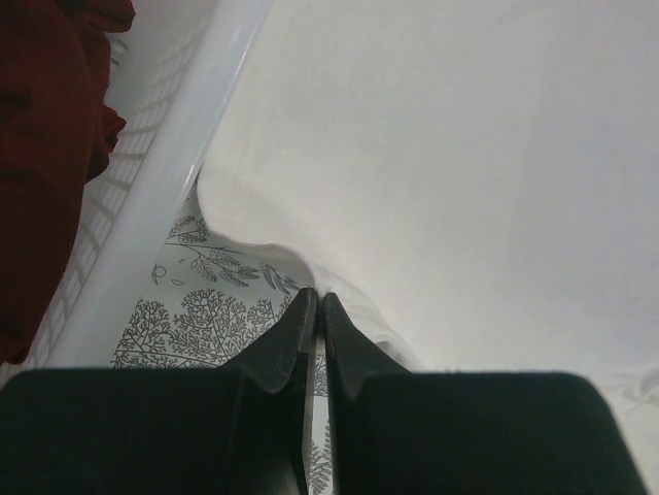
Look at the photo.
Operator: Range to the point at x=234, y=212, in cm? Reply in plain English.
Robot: The z-distance from the camera to the point at x=234, y=212 is 22.3 cm.
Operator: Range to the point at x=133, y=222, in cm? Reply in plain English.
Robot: The z-distance from the camera to the point at x=133, y=222 is 11.2 cm.
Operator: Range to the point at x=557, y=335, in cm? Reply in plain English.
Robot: The z-distance from the camera to the point at x=557, y=335 is 33.5 cm.
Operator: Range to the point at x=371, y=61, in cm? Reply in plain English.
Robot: The z-distance from the camera to the point at x=371, y=61 is 24.6 cm.
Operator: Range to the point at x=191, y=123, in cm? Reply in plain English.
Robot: The z-distance from the camera to the point at x=191, y=123 is 11.5 cm.
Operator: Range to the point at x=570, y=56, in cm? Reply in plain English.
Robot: The z-distance from the camera to the point at x=570, y=56 is 30.9 cm.
